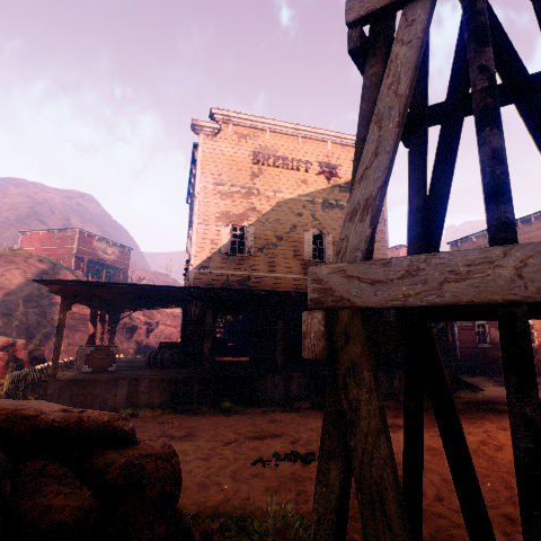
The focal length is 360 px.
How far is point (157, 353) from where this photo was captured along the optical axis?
47.3 feet

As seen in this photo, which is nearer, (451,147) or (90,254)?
(451,147)

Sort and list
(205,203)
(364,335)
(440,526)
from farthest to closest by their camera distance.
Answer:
(205,203) > (440,526) > (364,335)

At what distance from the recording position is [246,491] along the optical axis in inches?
209

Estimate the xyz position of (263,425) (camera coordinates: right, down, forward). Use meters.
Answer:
(-0.15, 3.85, 9.20)

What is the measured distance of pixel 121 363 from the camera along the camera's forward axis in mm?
16755

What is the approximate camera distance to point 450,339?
562 inches

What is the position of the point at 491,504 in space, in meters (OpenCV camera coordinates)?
(2.95, 3.09, 4.73)

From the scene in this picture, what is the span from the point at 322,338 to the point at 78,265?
47667 mm

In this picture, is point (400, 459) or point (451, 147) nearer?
point (451, 147)

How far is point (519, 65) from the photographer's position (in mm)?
2170

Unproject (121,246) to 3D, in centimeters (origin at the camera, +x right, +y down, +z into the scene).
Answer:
(-2030, -344, 5074)

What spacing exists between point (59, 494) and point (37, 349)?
19143 millimetres

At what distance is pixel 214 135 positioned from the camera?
1732 centimetres

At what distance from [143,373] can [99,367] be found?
1.78m

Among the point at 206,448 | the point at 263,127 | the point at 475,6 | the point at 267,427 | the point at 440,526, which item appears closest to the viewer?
the point at 475,6

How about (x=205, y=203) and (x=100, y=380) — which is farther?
(x=205, y=203)

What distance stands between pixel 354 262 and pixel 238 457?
6.53m

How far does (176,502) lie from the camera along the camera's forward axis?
3426 millimetres

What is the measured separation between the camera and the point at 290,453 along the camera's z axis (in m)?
6.88

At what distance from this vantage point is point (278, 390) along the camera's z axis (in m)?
12.2

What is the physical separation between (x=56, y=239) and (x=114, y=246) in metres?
6.98

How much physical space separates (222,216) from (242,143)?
397 centimetres
